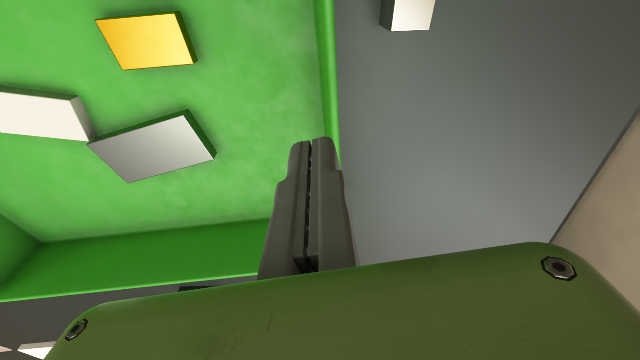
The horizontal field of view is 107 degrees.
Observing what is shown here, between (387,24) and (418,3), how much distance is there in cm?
3.9

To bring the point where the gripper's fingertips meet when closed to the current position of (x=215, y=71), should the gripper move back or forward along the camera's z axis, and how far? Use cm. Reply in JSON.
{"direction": "forward", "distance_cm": 21.1}

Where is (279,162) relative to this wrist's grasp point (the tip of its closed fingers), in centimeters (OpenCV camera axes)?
(-7.7, -1.0, 32.3)

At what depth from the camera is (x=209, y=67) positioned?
1.153 feet

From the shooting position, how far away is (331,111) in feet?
0.856

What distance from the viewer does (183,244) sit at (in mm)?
527

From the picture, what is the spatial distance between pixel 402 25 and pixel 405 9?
1.6cm

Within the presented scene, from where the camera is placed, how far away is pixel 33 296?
46.4 cm

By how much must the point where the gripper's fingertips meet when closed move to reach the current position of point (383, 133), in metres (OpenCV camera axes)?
(0.123, -0.064, 0.308)

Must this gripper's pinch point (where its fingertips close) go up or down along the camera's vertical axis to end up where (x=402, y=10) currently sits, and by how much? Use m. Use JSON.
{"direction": "up", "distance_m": 0.176}

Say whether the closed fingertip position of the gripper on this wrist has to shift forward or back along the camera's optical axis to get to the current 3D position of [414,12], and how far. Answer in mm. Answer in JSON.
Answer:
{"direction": "forward", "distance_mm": 138}

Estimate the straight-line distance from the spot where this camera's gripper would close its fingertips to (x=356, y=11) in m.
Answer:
0.282

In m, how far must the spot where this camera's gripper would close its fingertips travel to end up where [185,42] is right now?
0.289

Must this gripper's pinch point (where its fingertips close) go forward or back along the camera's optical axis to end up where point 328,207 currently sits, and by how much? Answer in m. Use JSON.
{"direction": "back", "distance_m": 0.065}

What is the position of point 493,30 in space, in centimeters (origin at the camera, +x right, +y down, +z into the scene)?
(25.8, -22.2, 35.3)

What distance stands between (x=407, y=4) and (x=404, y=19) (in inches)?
0.57

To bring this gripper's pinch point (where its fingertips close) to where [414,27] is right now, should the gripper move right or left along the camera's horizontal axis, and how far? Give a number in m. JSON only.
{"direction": "right", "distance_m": 0.119}

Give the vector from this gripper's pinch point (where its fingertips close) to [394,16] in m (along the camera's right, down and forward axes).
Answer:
(0.091, -0.171, 0.139)

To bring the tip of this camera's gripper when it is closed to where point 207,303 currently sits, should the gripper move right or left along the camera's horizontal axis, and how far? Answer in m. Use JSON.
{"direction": "left", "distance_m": 0.021}

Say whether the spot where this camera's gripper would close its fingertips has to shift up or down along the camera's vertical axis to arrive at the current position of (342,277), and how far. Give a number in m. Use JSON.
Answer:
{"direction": "down", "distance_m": 0.043}
